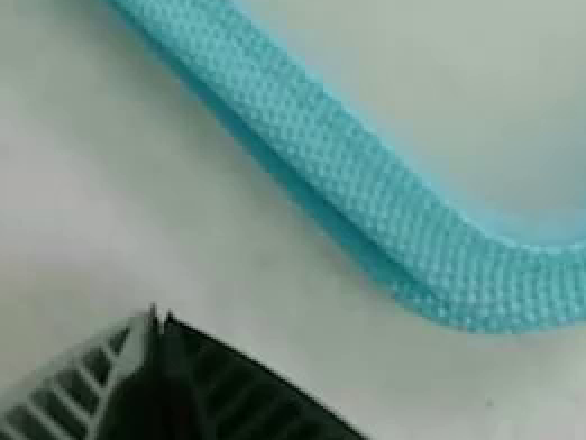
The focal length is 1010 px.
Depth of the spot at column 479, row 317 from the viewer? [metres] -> approx. 0.137 m
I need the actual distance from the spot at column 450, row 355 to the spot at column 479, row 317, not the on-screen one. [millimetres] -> approx. 9 mm
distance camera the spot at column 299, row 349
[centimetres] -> approx. 14.5 cm
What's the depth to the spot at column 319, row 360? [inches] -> approx. 5.7 in
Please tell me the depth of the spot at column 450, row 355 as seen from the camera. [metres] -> approx. 0.143 m
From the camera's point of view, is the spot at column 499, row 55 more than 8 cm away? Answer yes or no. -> yes
